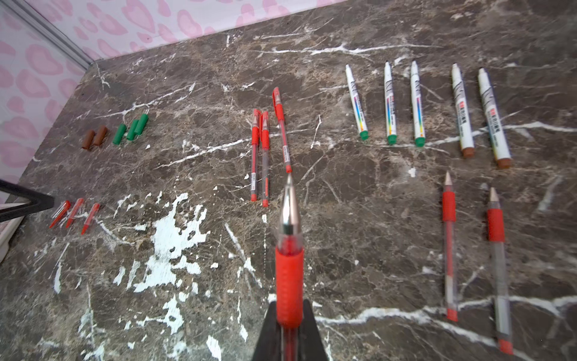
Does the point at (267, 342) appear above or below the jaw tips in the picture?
below

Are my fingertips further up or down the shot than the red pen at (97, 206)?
down

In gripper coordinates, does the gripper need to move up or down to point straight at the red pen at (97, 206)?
down

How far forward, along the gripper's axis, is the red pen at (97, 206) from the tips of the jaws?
roughly 24.9 cm

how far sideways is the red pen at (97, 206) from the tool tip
left by 33.9 cm

